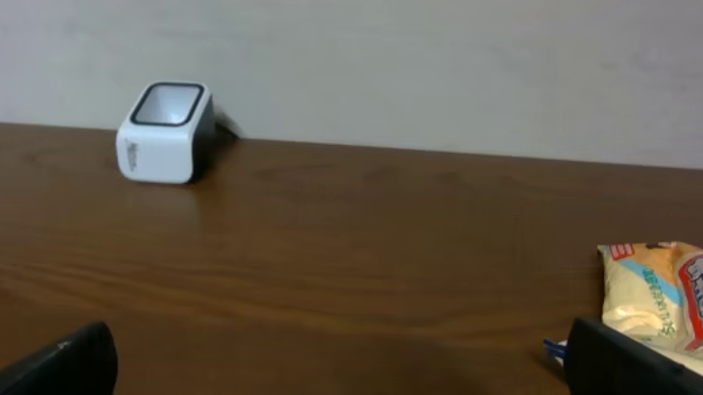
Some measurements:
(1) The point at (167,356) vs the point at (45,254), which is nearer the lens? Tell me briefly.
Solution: The point at (167,356), it seems.
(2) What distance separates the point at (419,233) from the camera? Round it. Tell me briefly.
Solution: It's about 43cm away.
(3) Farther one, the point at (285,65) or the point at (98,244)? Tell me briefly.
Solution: the point at (285,65)
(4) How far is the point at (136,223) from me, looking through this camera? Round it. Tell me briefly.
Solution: Roughly 41cm from the viewpoint.
